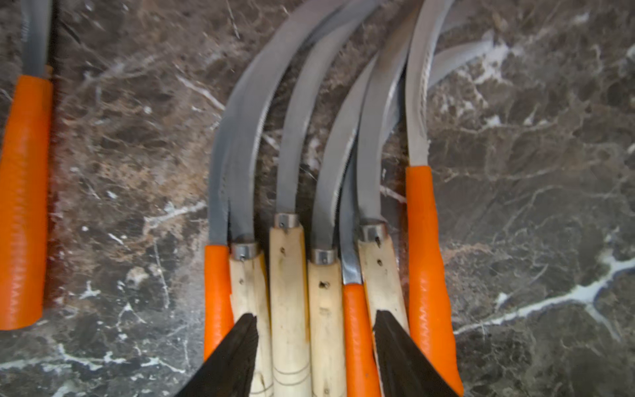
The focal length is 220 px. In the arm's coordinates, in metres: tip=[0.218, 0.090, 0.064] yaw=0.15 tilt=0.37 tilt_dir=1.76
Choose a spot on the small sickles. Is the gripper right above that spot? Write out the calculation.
Small sickles: at (288, 292)
Going straight down, the gripper lands at: (319, 283)
Gap right in the image ≈ -0.018 m
Gap up in the image ≈ -0.002 m
Image right, in the arm's axes = (cos(yaw), sin(yaw)) = (cos(0.15), sin(0.15)) = (0.989, 0.149)
Image up, in the arm's axes = (-sin(yaw), cos(yaw)) = (-0.149, 0.989)
Move = gap right * image right + gap up * image up = -0.018 * (0.989, 0.149) + (-0.002) * (-0.149, 0.989) = (-0.018, -0.005) m
Goal = tip + move = (0.218, 0.090) + (-0.018, -0.005) = (0.200, 0.085) m
Length of the move = sqrt((-0.018)^2 + (-0.005)^2) = 0.019 m
Lined up (within 0.02 m)? 0.019 < 0.02, so yes
